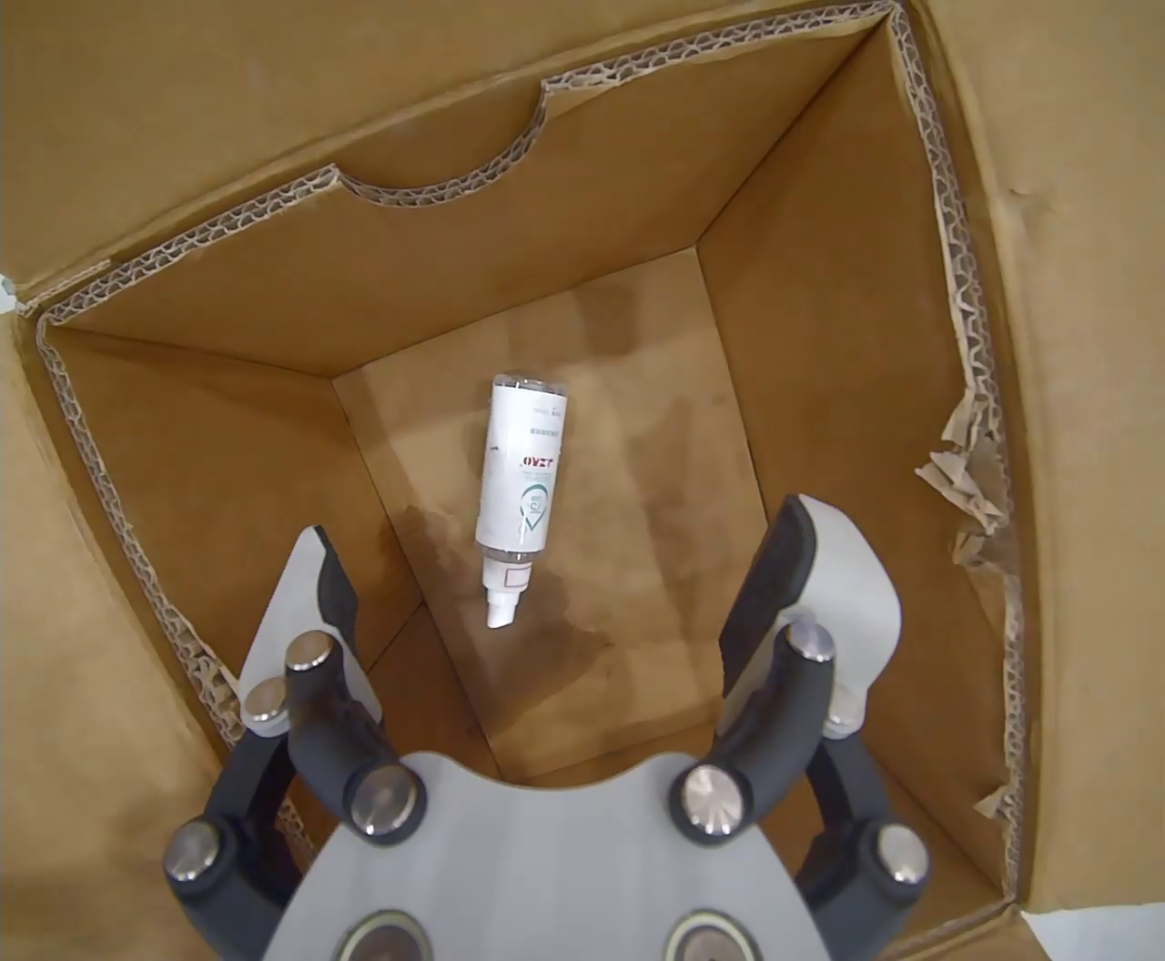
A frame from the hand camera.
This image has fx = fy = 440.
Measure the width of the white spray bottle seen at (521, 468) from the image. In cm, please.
From the image, the width of the white spray bottle seen at (521, 468) is estimated at 3.6 cm.
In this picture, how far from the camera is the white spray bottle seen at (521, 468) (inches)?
The white spray bottle seen at (521, 468) has a depth from the camera of 8.6 in.
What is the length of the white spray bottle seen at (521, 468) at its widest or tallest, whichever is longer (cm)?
Judging from the image, the white spray bottle seen at (521, 468) is about 13.7 cm long.
